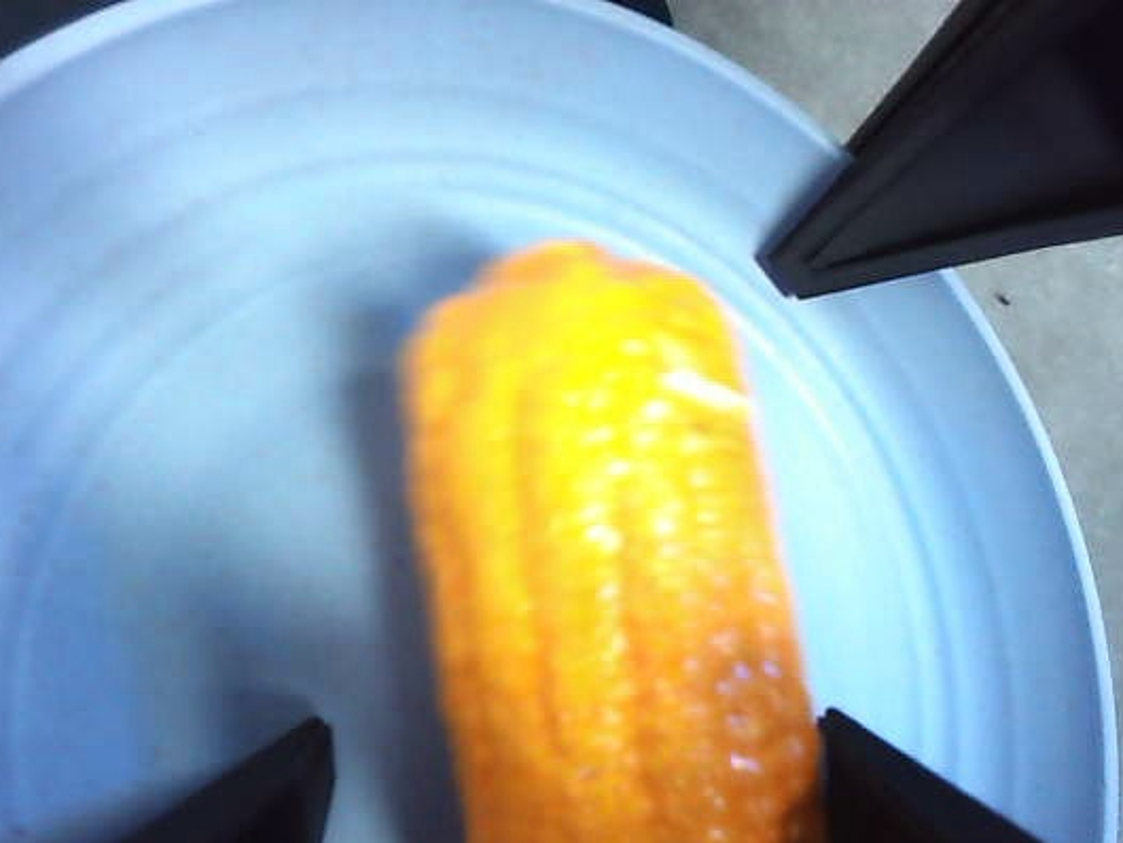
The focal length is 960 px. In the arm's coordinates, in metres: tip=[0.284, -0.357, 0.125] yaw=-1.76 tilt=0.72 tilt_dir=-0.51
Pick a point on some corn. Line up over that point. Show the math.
Corn: at (615, 700)
Spot straight below the gripper: (585, 740)
Offset right in the picture ≈ -0.003 m
Offset up in the picture ≈ 0.003 m
Picture right, in the arm's axes = (cos(yaw), sin(yaw)) = (cos(-1.76), sin(-1.76)) = (-0.188, -0.982)
Picture up, in the arm's axes = (-sin(yaw), cos(yaw)) = (0.982, -0.188)
Move = offset right × picture right + offset up × picture up = -0.003 × (-0.188, -0.982) + 0.003 × (0.982, -0.188) = (0.004, 0.002) m
Target = tip + move = (0.284, -0.357) + (0.004, 0.002) = (0.288, -0.355) m
Distance to move = √(0.004² + 0.002²) = 0.004 m
Already lined up (within 0.02 m)? 0.004 < 0.02, so yes
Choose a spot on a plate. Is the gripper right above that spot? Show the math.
Plate: at (136, 426)
Spot straight below the gripper: (585, 740)
Offset right in the picture ≈ -0.060 m
Offset up in the picture ≈ 0.043 m
Picture right, in the arm's axes = (cos(yaw), sin(yaw)) = (cos(-1.76), sin(-1.76)) = (-0.188, -0.982)
Picture up, in the arm's axes = (-sin(yaw), cos(yaw)) = (0.982, -0.188)
Move = offset right × picture right + offset up × picture up = -0.060 × (-0.188, -0.982) + 0.043 × (0.982, -0.188) = (0.054, 0.051) m
Target = tip + move = (0.284, -0.357) + (0.054, 0.051) = (0.338, -0.306) m
Distance to move = √(0.054² + 0.051²) = 0.074 m
Lined up (within 0.02 m)? 0.074 ≥ 0.02, so no
